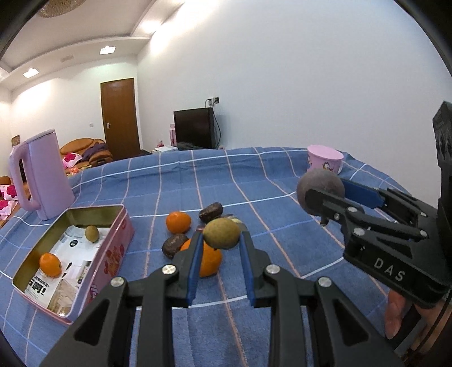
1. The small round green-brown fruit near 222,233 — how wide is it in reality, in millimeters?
I'd estimate 27mm.
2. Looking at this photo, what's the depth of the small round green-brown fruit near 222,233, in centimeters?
I'd say 11.6cm.
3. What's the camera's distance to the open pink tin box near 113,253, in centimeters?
Roughly 17.7cm.
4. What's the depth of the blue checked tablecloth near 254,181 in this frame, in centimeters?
Maybe 41.6cm.
